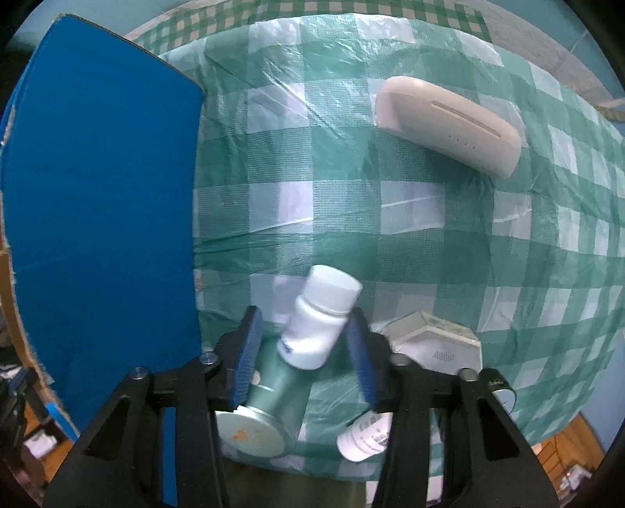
Range to the spot at pixel (419, 334)?
[A] 29 centimetres [B] 10 centimetres [C] 17 centimetres [D] 49 centimetres
Answer: B
the depth at the spot at pixel (412, 92)?
[A] 12 centimetres [B] 7 centimetres
Answer: B
How far is the spot at pixel (419, 334) away from the spot at pixel (484, 136)?
[A] 19 centimetres [B] 2 centimetres [C] 9 centimetres [D] 5 centimetres
Answer: C
What's nearer the camera in this picture, the spot at pixel (216, 337) or the spot at pixel (484, 136)?
[A] the spot at pixel (216, 337) [B] the spot at pixel (484, 136)
Answer: B
Does the spot at pixel (239, 287) lie farther from the camera than the spot at pixel (279, 123)?
[A] No [B] Yes
Answer: B
